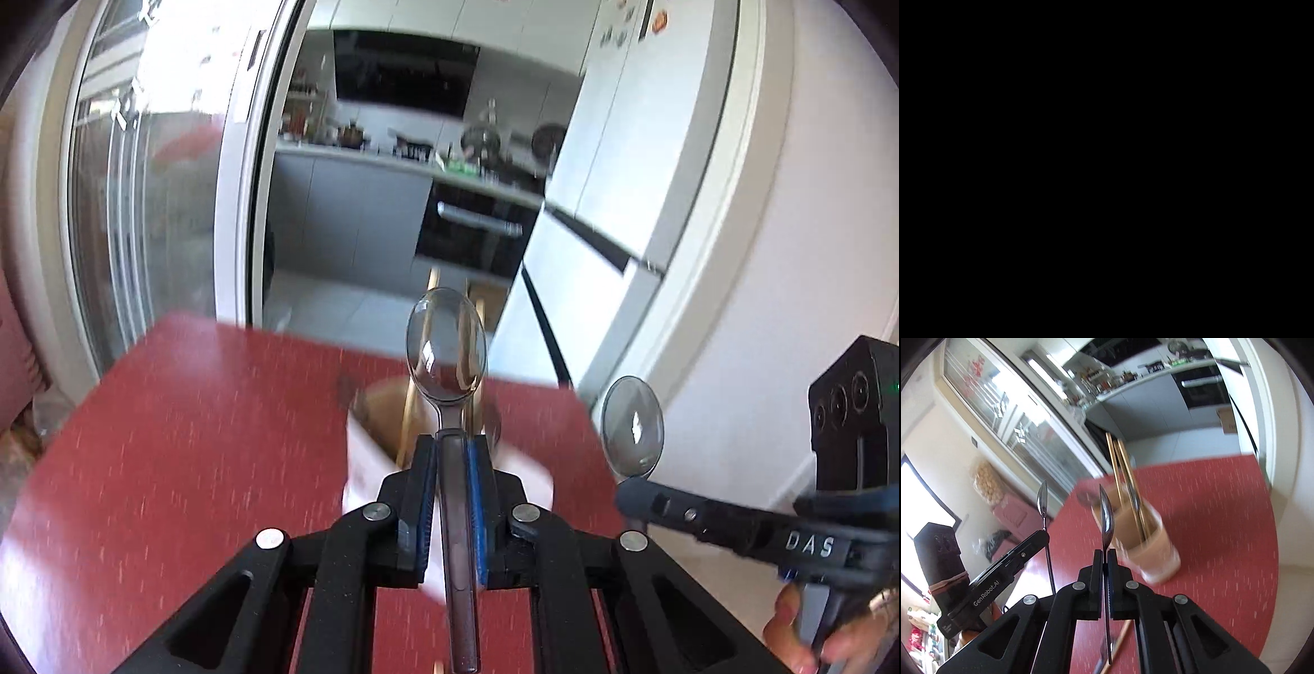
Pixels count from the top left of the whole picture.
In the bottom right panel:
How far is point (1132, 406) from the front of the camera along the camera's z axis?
1.539 meters

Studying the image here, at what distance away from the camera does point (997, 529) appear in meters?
1.361

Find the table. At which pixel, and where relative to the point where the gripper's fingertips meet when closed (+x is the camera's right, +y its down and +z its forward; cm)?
(1223, 518), offset (23.6, -2.7, 11.9)

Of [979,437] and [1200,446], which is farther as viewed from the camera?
[1200,446]

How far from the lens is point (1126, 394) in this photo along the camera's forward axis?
142.5cm

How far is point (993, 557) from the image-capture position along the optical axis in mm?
1235

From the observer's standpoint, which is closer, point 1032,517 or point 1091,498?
point 1091,498

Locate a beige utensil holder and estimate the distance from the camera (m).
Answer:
(1148, 544), 0.186 m

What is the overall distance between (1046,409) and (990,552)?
1411 millimetres

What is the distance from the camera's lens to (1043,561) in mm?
514

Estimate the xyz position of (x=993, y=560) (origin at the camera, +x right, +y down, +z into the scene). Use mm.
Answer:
(-1076, 442, 1233)

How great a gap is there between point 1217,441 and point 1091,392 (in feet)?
5.752

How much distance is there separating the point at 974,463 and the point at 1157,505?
1602 millimetres

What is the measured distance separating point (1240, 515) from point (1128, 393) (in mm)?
1815

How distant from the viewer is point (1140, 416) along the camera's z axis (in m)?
1.630

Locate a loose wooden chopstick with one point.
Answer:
(1120, 640)

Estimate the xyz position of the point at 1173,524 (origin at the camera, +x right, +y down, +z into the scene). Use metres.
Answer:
(0.150, 0.022, 0.319)

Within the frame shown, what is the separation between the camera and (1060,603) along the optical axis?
64mm

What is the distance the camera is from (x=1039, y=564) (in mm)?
519

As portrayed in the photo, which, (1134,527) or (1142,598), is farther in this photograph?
(1134,527)
